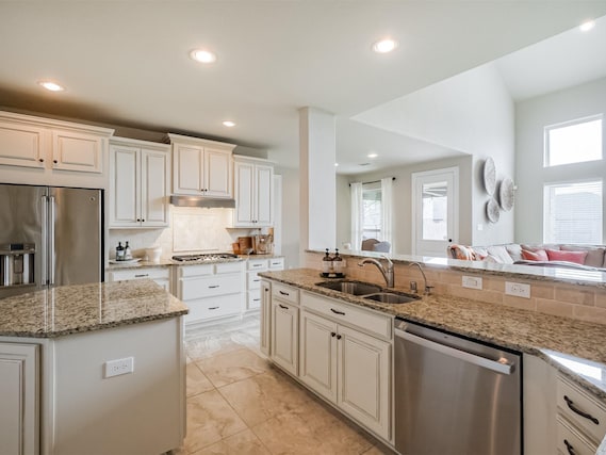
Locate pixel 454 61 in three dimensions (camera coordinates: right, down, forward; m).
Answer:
(1.20, -1.32, 2.38)

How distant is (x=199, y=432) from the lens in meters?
1.92

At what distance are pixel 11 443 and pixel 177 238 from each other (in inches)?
121

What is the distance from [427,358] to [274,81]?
8.00ft

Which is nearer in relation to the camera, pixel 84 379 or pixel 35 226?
pixel 84 379

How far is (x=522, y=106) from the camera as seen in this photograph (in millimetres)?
6776

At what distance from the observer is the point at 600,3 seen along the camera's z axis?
179 cm

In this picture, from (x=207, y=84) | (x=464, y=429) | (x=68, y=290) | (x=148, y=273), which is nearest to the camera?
(x=464, y=429)

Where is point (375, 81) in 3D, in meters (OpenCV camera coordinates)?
(0.65, -1.31, 2.67)

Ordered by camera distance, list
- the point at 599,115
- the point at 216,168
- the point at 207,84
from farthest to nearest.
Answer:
the point at 599,115, the point at 216,168, the point at 207,84

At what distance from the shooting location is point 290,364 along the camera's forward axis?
97.9 inches

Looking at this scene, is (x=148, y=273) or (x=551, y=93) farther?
(x=551, y=93)

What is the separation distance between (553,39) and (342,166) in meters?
4.34

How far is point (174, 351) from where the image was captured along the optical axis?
1629mm

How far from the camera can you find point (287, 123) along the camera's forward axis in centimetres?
370

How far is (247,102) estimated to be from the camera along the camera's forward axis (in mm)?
3058

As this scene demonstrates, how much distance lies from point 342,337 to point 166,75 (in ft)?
8.32

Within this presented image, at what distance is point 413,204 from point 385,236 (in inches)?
38.9

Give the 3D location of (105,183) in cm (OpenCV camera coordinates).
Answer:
(-224, -49, 322)

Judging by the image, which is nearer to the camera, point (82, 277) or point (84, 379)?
point (84, 379)

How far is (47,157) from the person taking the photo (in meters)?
2.91

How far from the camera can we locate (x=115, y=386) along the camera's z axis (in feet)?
4.81

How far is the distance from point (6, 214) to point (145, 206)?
128cm
